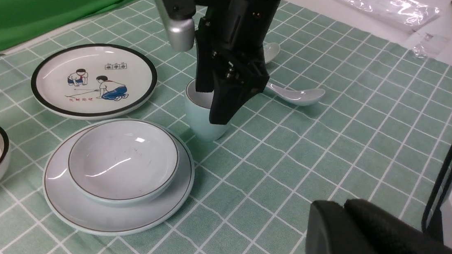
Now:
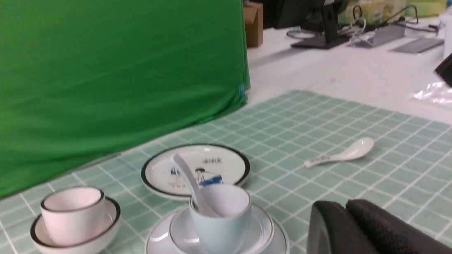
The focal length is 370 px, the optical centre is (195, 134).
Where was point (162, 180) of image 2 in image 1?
[57, 92]
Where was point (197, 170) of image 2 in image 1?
[98, 79]
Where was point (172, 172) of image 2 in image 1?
[69, 81]
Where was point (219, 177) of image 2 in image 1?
[124, 88]
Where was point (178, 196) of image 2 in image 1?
[78, 115]
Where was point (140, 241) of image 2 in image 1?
[37, 169]
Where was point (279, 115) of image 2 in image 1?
hidden
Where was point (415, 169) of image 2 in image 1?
[314, 78]
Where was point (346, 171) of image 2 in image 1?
hidden
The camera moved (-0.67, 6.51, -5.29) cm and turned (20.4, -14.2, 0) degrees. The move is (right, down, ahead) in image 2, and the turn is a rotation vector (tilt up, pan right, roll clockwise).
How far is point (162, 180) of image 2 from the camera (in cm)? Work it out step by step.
Match in image 1: (57, 92)
Lens distortion: small
Without the rotation = (57, 92) rotated by (-20.4, 14.2, 0) degrees = (153, 225)
Shift in y = 225 - 180 = 45 px
Pixels from centre = 225 - 134 = 91 px
Depth = (focal length × move down - pixels from centre × move ahead) / shift = (370 × 6.51 - 91 × (-5.29)) / 45 = (2408.7 - (-481.39)) / 45 = 2890.09 / 45 = 64.2 cm
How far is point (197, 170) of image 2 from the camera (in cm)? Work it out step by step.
Match in image 1: (98, 79)
Lens distortion: small
Without the rotation = (98, 79) rotated by (-20.4, 14.2, 0) degrees = (192, 213)
Shift in y = 213 - 170 = 43 px
Pixels from centre = 213 - 134 = 79 px
Depth = (focal length × move down - pixels from centre × move ahead) / shift = (370 × 6.51 - 79 × (-5.29)) / 43 = (2408.7 - (-417.91)) / 43 = 2826.61 / 43 = 65.7 cm
